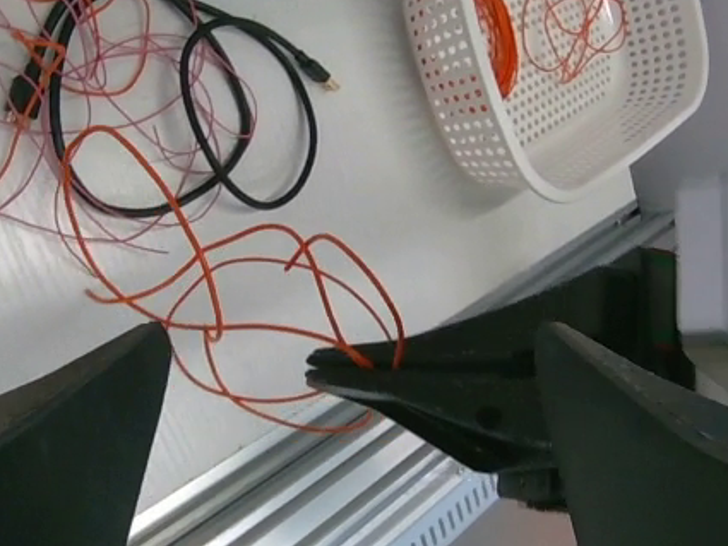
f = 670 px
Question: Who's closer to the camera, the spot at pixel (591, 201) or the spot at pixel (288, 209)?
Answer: The spot at pixel (288, 209), I think.

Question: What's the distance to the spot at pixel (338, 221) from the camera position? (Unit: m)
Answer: Depth: 0.482 m.

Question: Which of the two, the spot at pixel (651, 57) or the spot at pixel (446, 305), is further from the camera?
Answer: The spot at pixel (651, 57), I'd say.

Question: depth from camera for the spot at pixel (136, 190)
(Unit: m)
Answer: 0.387 m.

